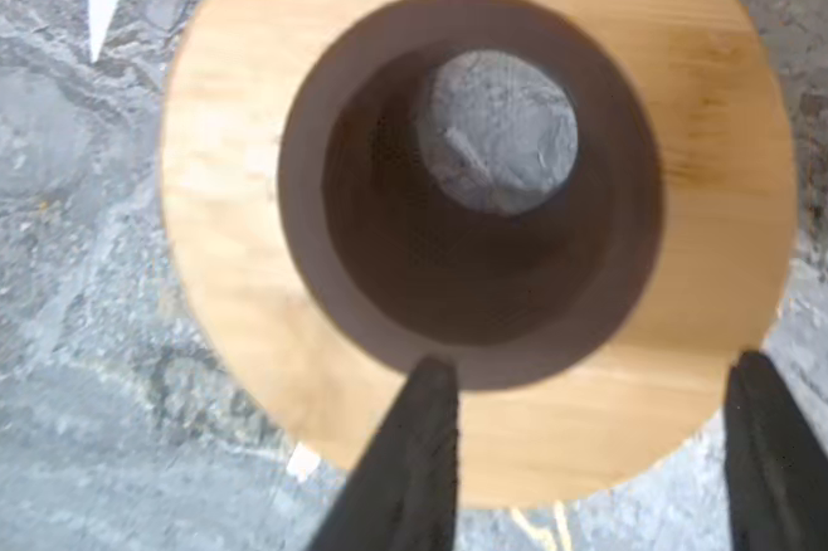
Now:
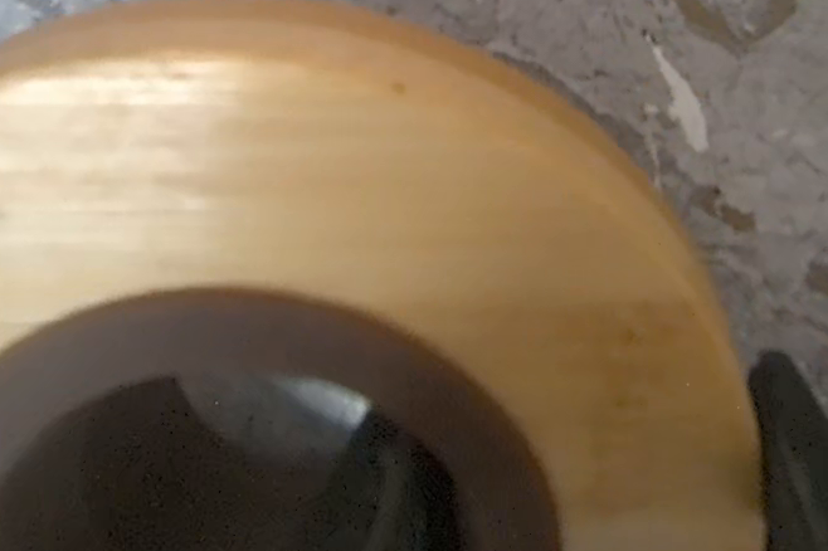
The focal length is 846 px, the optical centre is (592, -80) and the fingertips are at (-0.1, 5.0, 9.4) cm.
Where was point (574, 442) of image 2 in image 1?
[677, 125]
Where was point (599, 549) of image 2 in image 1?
[689, 209]
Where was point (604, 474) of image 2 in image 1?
[694, 153]
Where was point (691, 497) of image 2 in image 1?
[748, 179]
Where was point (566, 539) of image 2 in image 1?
[668, 197]
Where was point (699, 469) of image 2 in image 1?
[754, 159]
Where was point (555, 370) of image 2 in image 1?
[668, 71]
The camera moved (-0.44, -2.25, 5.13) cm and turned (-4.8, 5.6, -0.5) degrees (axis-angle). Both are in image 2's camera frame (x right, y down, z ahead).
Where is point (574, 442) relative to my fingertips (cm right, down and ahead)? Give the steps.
In image 1: (677, 125)
Lens distortion: small
Corrected for the turn = (677, 125) rotated by (4.8, -5.6, 0.5) degrees = (592, 51)
Parallax in y = 51 − 442 = -391 px
Pixels from centre = 51 − (-80) = 131 px
Depth = (focal length × move down − pixels from centre × move ahead) / parallax = (846 × (-2.25) − 131 × 5.13) / (-391) = (-1903.5 − 672.03) / (-391) = -2575.53 / (-391) = 6.6 cm
Right of the camera ≈ -0.1 cm
Down from the camera ≈ 3.8 cm
Offset = (right, down, depth) − fingertips = (-0.1, 3.8, 6.6) − (-0.1, 5.0, 9.4) = (0.0, -1.2, -2.8) cm
Between the fingers? no
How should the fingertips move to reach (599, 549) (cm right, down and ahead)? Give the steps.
In image 1: (689, 209)
Lens distortion: small
Corrected for the turn = (689, 209) rotated by (4.8, -5.6, 0.5) degrees = (602, 131)
Parallax in y = 131 − 549 = -418 px
Pixels from centre = 131 − (-80) = 211 px
Depth = (focal length × move down − pixels from centre × move ahead) / parallax = (846 × (-2.25) − 211 × 5.13) / (-418) = (-1903.5 − 1082.43) / (-418) = -2985.93 / (-418) = 7.1 cm
Right of the camera ≈ 0.1 cm
Down from the camera ≈ 5.0 cm
Offset = (right, down, depth) − fingertips = (0.1, 5.0, 7.1) − (-0.1, 5.0, 9.4) = (0.2, 0.0, -2.3) cm
Between the fingers? maybe
